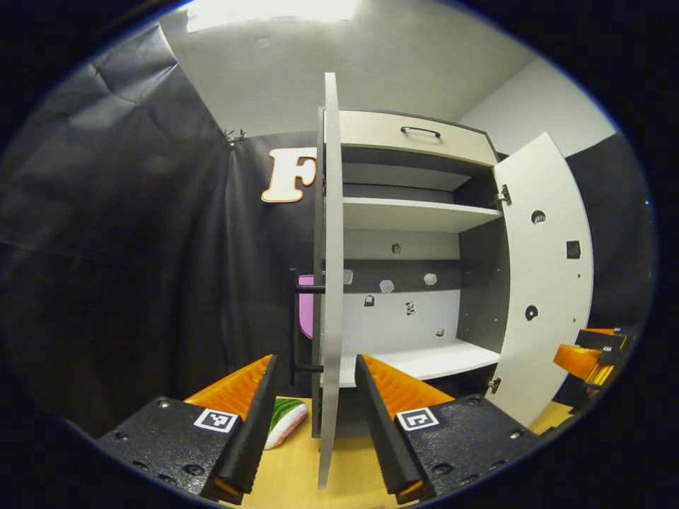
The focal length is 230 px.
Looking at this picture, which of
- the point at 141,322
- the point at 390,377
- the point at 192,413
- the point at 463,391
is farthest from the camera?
the point at 463,391

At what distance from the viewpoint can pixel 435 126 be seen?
19.93 inches

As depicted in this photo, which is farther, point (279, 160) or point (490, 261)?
point (279, 160)

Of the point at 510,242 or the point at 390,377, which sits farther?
the point at 510,242

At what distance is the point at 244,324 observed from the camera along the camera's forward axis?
0.831 m

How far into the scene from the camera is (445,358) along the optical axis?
534mm

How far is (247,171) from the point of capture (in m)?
0.901

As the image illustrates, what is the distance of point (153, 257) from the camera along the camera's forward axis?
18.15 inches

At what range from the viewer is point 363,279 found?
73.8 cm

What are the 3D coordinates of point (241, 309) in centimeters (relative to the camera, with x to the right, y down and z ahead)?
(-39.6, 25.5, 83.6)

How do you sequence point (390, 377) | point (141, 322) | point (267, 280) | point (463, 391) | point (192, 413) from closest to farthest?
point (192, 413) < point (390, 377) < point (141, 322) < point (463, 391) < point (267, 280)

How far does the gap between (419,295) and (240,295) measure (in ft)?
2.250

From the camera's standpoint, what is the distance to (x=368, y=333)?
0.729m

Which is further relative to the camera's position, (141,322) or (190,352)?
(190,352)

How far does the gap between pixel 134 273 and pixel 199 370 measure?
1.658ft

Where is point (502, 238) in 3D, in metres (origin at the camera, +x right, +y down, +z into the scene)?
(0.458, -0.052, 0.513)

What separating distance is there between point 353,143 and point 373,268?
0.447 metres

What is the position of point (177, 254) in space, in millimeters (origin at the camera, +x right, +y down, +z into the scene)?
(-502, -1, 574)

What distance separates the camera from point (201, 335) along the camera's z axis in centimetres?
67.6

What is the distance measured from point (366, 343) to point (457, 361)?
0.327m

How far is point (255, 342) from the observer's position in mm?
828

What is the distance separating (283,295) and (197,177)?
2.013ft

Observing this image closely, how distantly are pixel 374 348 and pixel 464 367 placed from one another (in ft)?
1.145
